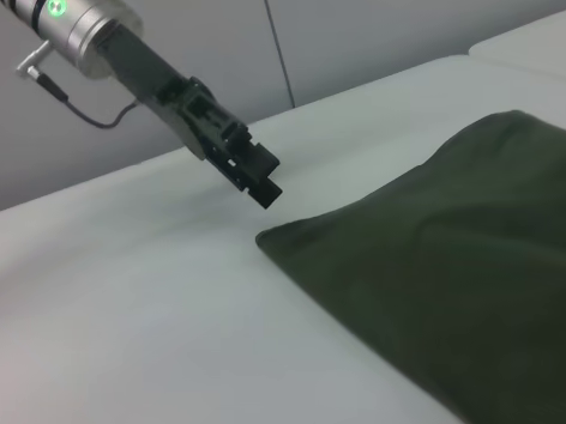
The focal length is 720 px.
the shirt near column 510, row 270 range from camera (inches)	16.5
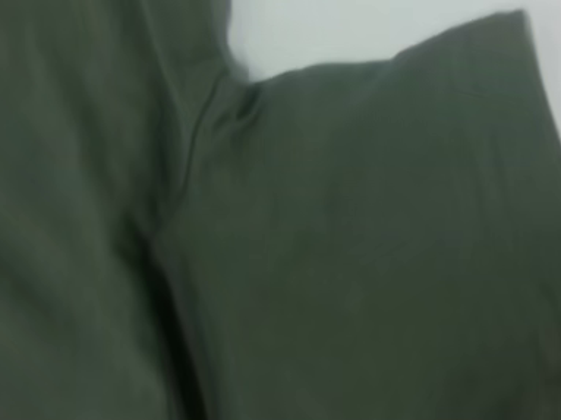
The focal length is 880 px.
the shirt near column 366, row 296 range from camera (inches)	9.0
